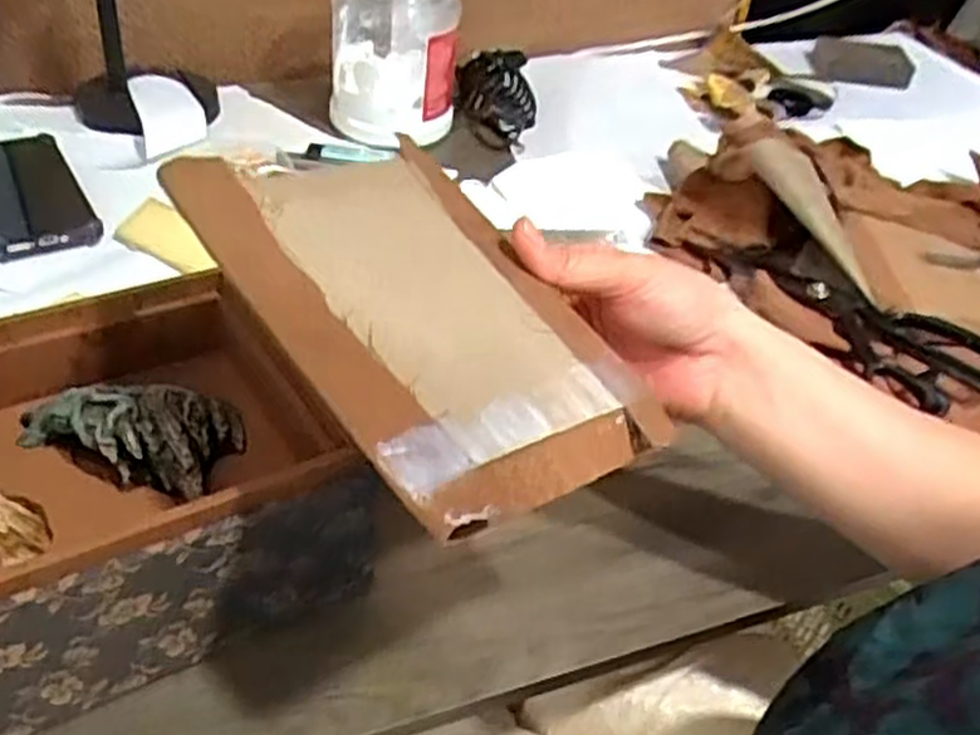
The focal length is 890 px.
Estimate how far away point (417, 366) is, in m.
0.358
